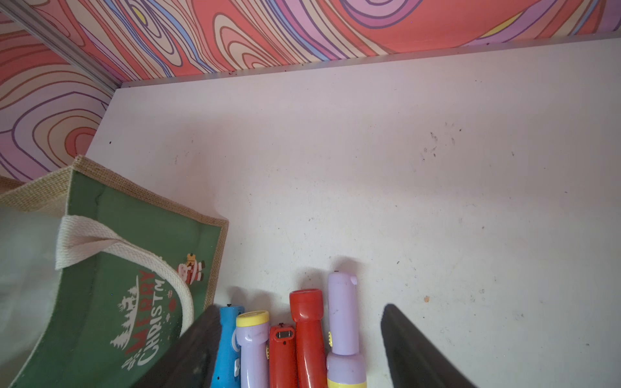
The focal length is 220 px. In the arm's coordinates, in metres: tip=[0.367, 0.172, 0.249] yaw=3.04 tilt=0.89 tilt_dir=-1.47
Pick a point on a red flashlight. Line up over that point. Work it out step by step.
Red flashlight: at (305, 301)
Where the gripper would land: (340, 301)
Offset right in the image ≈ -0.045 m
Offset up in the image ≈ -0.001 m
Image right, in the arm's axes = (cos(yaw), sin(yaw)) = (cos(3.04), sin(3.04)) = (-0.995, 0.101)
Image up, in the arm's axes = (-sin(yaw), cos(yaw)) = (-0.101, -0.995)
Move = offset right · image right + offset up · image up = -0.045 · (-0.995, 0.101) + (-0.001) · (-0.101, -0.995) = (0.045, -0.004) m
Target = tip + move = (0.367, 0.172) + (0.045, -0.004) = (0.412, 0.168) m
Distance to move = √(0.045² + (-0.004)²) = 0.045 m
Lined up already (within 0.02 m)? 0.045 ≥ 0.02, so no
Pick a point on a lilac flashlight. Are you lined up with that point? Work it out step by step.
Lilac flashlight: at (346, 360)
Where the gripper would land: (340, 301)
Offset right in the image ≈ 0.003 m
Offset up in the image ≈ -0.058 m
Image right, in the arm's axes = (cos(yaw), sin(yaw)) = (cos(3.04), sin(3.04)) = (-0.995, 0.101)
Image up, in the arm's axes = (-sin(yaw), cos(yaw)) = (-0.101, -0.995)
Move = offset right · image right + offset up · image up = 0.003 · (-0.995, 0.101) + (-0.058) · (-0.101, -0.995) = (0.003, 0.058) m
Target = tip + move = (0.367, 0.172) + (0.003, 0.058) = (0.370, 0.230) m
Distance to move = √(0.003² + 0.058²) = 0.058 m
Lined up (within 0.02 m)? 0.058 ≥ 0.02, so no
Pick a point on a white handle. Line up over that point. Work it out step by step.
White handle: at (85, 237)
Where the gripper would land: (340, 301)
Offset right in the image ≈ -0.197 m
Offset up in the image ≈ 0.047 m
Image right, in the arm's axes = (cos(yaw), sin(yaw)) = (cos(3.04), sin(3.04)) = (-0.995, 0.101)
Image up, in the arm's axes = (-sin(yaw), cos(yaw)) = (-0.101, -0.995)
Move = offset right · image right + offset up · image up = -0.197 · (-0.995, 0.101) + 0.047 · (-0.101, -0.995) = (0.191, -0.067) m
Target = tip + move = (0.367, 0.172) + (0.191, -0.067) = (0.558, 0.105) m
Distance to move = √(0.191² + (-0.067)²) = 0.202 m
Lined up already (within 0.02 m)? 0.202 ≥ 0.02, so no
